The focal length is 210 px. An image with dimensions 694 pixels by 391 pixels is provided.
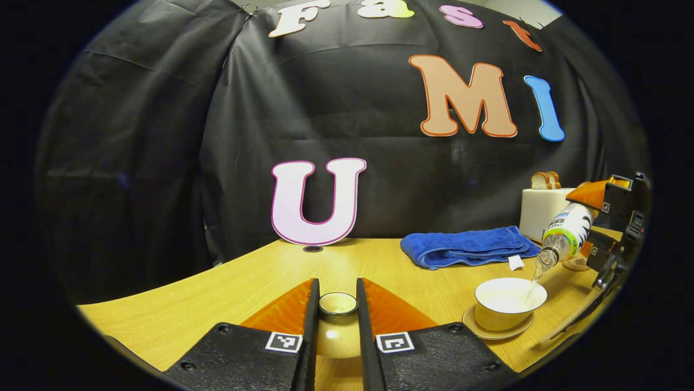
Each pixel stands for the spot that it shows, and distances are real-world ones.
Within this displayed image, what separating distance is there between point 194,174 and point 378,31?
886 mm

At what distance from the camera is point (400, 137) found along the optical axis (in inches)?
23.36

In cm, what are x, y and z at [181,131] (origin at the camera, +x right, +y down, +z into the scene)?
(-53.9, -23.2, 49.2)

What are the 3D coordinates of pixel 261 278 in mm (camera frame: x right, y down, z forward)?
(-152, 171, 325)

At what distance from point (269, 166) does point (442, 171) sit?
0.56m

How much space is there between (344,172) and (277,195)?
231 millimetres

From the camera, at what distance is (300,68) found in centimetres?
61.9

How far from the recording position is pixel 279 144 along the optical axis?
669mm

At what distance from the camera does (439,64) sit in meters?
0.52

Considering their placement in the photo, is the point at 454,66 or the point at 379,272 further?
the point at 454,66

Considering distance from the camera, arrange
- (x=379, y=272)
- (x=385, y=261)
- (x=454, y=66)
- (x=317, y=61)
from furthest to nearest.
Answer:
(x=317, y=61) → (x=454, y=66) → (x=385, y=261) → (x=379, y=272)

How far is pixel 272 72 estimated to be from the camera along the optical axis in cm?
63.6

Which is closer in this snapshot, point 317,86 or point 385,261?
point 385,261

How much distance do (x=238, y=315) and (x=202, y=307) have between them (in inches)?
2.39

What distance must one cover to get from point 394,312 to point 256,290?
0.26 metres

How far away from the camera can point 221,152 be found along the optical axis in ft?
1.97

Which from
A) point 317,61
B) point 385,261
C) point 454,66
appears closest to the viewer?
point 385,261

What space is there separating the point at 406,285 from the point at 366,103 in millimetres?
578

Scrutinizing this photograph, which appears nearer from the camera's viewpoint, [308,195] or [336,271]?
[336,271]

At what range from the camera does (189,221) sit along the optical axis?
1.790 feet

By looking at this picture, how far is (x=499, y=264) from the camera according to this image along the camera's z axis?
0.33 metres

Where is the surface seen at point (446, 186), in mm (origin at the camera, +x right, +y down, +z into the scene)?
(303, -28, 583)

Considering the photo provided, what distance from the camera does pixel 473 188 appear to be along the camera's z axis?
0.56 m
